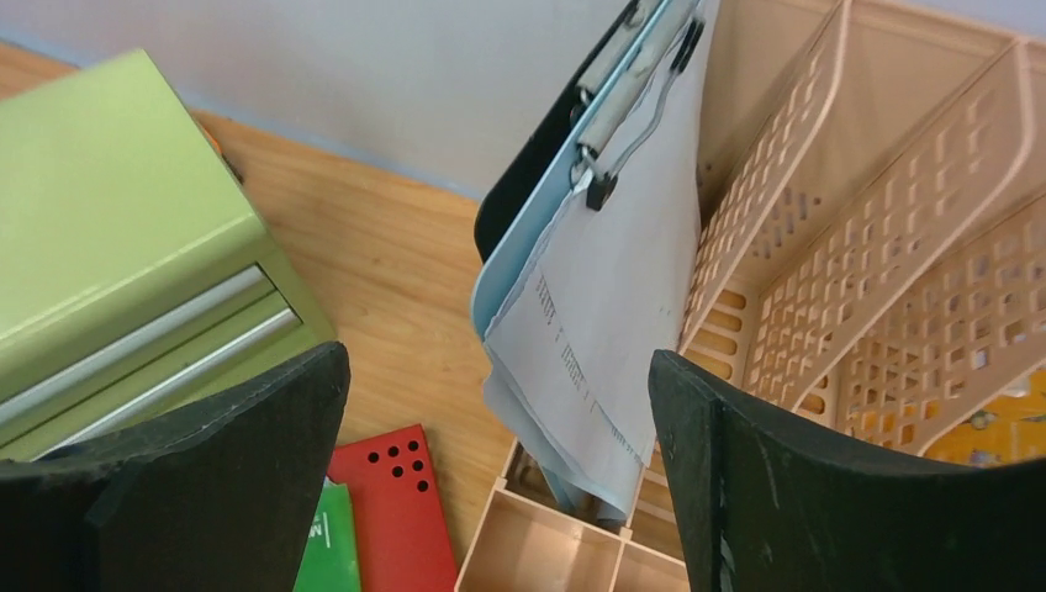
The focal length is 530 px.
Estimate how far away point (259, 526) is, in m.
0.098
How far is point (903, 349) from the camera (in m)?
0.386
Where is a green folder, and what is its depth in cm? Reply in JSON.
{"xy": [336, 566], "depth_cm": 34.2}
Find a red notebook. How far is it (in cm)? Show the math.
Pixel: (382, 465)
Endpoints: (355, 528), (441, 505)
Apparent span = √((441 − 355)² + (528 − 505)²) = 89 px
Actual span ≈ 6.1 cm
Depth = focal length × actual span / apparent span = 530 × 6.1 / 89 = 36.3 cm
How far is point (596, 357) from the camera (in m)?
0.232
